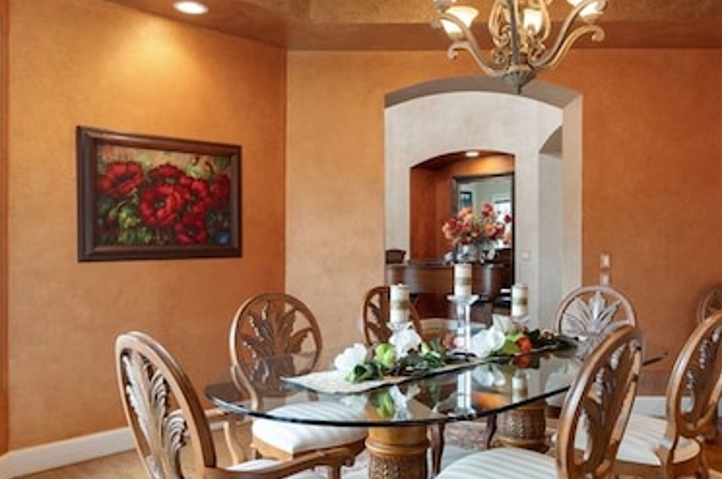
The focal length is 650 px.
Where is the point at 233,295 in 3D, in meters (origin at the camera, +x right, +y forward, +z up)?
(-0.88, 4.55, -0.39)

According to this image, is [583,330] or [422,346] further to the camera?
[583,330]

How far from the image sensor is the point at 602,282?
186 inches

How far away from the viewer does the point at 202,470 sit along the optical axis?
5.51 ft

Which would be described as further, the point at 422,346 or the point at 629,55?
the point at 629,55

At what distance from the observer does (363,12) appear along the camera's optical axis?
430cm

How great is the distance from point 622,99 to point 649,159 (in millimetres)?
491

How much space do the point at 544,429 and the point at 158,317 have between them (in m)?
2.46

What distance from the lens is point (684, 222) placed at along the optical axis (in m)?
4.82

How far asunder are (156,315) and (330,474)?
2.57 meters

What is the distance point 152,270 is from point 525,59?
261 cm

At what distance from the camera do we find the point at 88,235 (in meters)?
3.85

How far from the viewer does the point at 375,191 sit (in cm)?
485

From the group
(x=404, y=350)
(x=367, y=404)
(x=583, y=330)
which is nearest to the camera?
(x=367, y=404)

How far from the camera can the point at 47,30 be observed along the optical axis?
145 inches

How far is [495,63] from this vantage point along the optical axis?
2.91 metres

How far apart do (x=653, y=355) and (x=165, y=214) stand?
116 inches

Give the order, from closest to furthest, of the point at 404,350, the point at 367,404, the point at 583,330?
the point at 367,404
the point at 404,350
the point at 583,330

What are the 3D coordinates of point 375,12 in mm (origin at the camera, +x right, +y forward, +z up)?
(98, 4295, 1490)

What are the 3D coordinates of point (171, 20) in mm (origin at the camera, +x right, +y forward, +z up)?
(-1212, 4221, 1406)

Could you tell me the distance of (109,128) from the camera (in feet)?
12.9

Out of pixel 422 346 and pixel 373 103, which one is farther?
pixel 373 103

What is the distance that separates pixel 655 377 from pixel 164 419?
3104 millimetres
